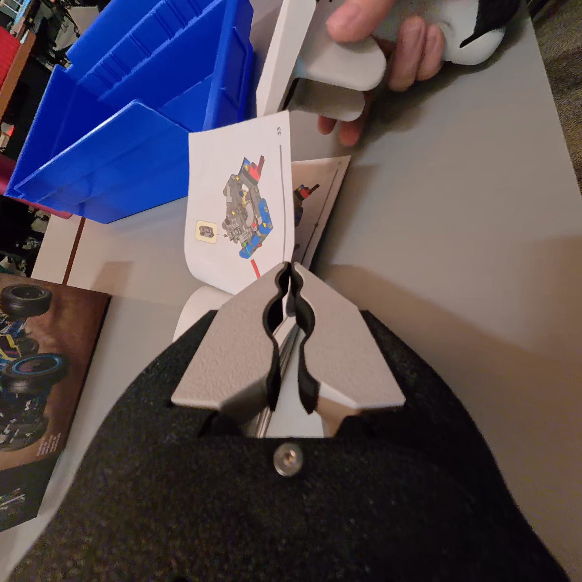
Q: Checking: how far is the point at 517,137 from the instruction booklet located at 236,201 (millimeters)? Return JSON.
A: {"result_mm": 173}
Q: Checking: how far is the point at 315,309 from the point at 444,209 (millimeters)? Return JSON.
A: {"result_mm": 118}
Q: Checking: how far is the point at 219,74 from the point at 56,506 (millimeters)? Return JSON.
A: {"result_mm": 473}
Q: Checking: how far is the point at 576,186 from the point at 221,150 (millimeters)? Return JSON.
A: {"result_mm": 199}
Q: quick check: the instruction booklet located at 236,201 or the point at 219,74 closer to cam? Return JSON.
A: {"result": "instruction booklet located at 236,201"}
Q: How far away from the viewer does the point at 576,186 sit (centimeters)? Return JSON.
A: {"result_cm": 12.5}
